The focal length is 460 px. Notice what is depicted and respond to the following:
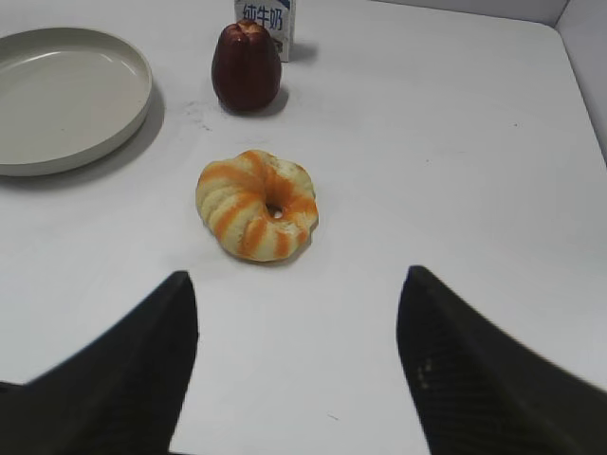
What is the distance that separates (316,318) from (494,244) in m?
0.169

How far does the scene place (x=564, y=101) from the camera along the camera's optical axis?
0.517 metres

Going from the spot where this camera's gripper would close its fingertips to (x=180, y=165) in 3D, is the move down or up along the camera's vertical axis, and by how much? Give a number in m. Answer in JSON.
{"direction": "up", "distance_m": 0.067}

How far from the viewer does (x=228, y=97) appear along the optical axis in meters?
0.453

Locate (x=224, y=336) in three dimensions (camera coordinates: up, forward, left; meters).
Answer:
(-0.090, 0.333, 0.058)

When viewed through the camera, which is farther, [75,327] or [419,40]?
[419,40]

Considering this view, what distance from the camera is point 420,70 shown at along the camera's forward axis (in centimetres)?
54.0

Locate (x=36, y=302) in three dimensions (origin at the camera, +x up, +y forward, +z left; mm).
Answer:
(-67, 338, 194)

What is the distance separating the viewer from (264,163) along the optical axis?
376 millimetres

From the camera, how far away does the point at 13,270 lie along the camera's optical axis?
0.352 m

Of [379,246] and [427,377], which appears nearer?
[427,377]

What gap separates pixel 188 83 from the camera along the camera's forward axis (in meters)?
0.502

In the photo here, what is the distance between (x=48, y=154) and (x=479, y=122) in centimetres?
41.6

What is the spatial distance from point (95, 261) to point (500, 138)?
15.54 inches

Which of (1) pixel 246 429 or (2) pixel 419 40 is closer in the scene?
(1) pixel 246 429

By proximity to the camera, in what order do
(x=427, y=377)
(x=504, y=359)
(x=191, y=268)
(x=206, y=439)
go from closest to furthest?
(x=504, y=359) → (x=427, y=377) → (x=206, y=439) → (x=191, y=268)

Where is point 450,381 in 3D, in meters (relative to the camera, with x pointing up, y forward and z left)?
(-0.033, 0.089, -0.027)

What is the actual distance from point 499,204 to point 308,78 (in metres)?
0.244

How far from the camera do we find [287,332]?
1.109ft

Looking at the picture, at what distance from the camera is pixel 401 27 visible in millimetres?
591

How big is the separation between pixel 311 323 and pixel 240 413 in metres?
0.078

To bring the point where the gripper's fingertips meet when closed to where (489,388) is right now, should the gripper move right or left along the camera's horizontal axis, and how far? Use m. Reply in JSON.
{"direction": "right", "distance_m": 0.029}

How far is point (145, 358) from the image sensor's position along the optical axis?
8.5 cm

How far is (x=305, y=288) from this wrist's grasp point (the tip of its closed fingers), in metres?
0.242

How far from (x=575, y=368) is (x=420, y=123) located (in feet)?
0.864

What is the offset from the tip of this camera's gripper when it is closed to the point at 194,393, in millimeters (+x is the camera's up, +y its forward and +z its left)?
(-94, 184, 71)

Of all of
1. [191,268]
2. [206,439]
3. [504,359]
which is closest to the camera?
[504,359]
